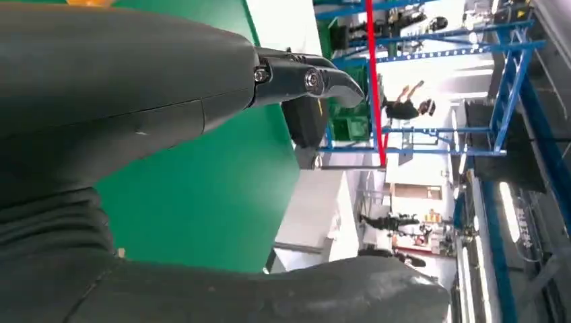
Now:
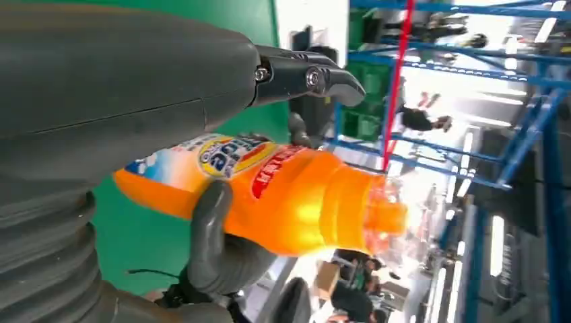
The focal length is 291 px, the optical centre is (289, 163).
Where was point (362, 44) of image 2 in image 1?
[333, 51]
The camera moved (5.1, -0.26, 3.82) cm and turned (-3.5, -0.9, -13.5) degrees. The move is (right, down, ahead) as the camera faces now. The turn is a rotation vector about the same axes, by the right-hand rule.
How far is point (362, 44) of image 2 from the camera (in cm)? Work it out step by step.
Same point in image 1: (333, 51)
Lens distortion: small
Corrected for the turn = (333, 51) rotated by (3.5, 0.9, 13.5) degrees = (367, 44)
Shift in x = 367 - 362 = 5 px, too small to triangulate
Depth by eye ~ 260.2 cm
